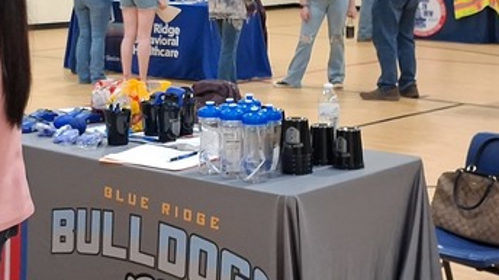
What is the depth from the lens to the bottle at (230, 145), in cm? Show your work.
Edge pixels: (230, 102), (230, 178)
Physical size across the line of sight ~ 22.3 cm
Size in pixels = 178 - 102 = 76 px
Focal length ~ 1160 px
Depth = focal length * physical size / size in pixels = 1160 * 22.3 / 76 = 340.4 cm
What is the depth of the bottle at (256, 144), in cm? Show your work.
Edge pixels: (259, 106), (256, 181)
Physical size across the line of sight ~ 21.7 cm
Size in pixels = sqrt((259 - 256)**2 + (181 - 106)**2) = 75 px
Depth = focal length * physical size / size in pixels = 1160 * 21.7 / 75 = 335.6 cm
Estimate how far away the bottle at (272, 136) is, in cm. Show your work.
Edge pixels: (274, 106), (271, 174)
Physical size across the line of sight ~ 20.5 cm
Size in pixels = sqrt((274 - 271)**2 + (174 - 106)**2) = 68 px
Depth = focal length * physical size / size in pixels = 1160 * 20.5 / 68 = 349.7 cm
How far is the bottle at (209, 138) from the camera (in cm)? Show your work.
Edge pixels: (209, 103), (210, 174)
Physical size across the line of sight ~ 20.6 cm
Size in pixels = sqrt((210 - 209)**2 + (174 - 103)**2) = 71 px
Depth = focal length * physical size / size in pixels = 1160 * 20.6 / 71 = 336.6 cm
